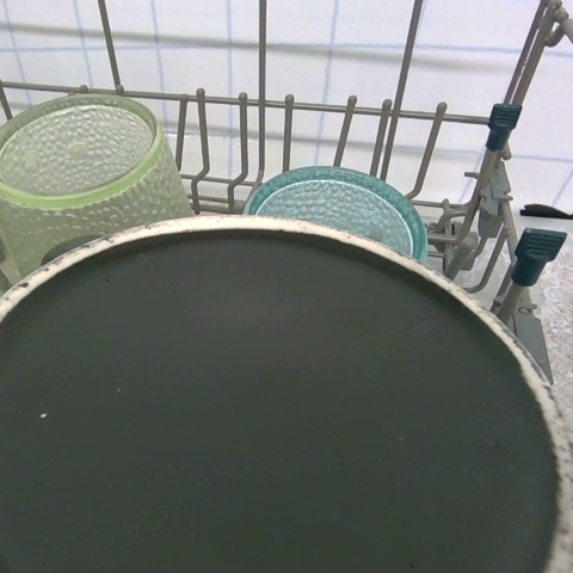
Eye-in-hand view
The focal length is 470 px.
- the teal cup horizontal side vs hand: Right
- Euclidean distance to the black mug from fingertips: 19 millimetres
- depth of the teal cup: 146 millimetres
